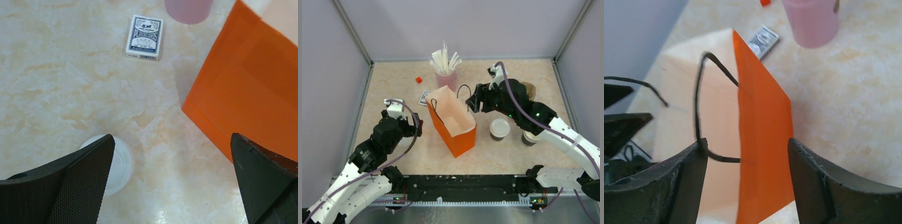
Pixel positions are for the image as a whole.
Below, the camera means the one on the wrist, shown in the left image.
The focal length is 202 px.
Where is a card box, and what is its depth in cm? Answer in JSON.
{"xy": [144, 36], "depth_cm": 40.2}
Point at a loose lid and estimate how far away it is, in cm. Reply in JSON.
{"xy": [118, 163], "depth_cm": 30.6}
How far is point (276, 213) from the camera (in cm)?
8.4
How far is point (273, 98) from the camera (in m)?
0.167
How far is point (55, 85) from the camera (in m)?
0.374
